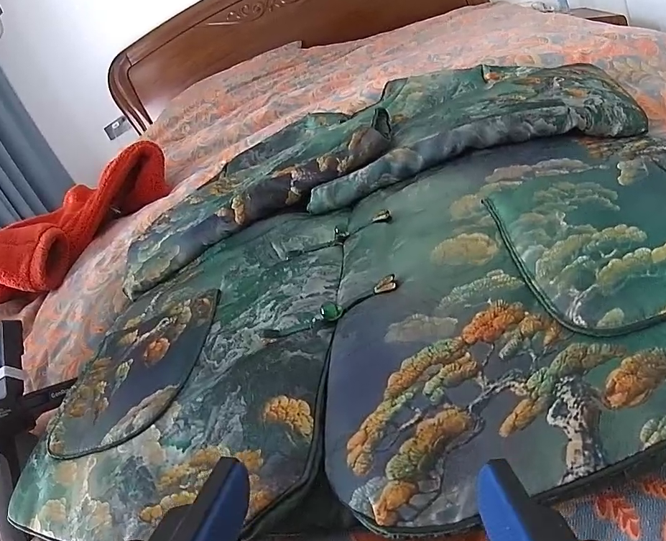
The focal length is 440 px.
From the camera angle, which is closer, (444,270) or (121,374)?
(444,270)

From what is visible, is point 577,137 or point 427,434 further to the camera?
point 577,137

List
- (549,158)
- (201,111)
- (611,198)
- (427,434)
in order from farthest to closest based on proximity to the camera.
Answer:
(201,111)
(549,158)
(611,198)
(427,434)

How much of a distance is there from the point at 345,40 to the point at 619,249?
74.16 inches

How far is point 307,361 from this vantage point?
0.21 meters

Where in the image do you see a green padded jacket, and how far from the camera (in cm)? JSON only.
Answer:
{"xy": [442, 310], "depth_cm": 20.6}

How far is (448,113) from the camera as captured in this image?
423 millimetres

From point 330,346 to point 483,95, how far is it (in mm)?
354

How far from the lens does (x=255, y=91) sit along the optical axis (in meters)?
1.49

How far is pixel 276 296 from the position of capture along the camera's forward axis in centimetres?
29.6

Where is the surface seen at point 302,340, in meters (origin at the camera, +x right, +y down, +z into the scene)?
(-0.016, 0.037, 0.231)

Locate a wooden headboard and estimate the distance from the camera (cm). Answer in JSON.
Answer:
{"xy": [299, 1], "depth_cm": 170.3}

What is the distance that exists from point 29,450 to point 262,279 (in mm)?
265

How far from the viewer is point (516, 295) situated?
0.643 ft

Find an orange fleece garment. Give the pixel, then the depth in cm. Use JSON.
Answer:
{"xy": [62, 238], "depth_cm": 74.8}

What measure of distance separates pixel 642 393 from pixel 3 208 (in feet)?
8.20

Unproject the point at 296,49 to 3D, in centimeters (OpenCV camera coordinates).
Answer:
(-16.4, -94.2, 170.3)

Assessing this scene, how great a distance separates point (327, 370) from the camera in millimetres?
205

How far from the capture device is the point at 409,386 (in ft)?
0.57

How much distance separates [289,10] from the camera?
1.73m
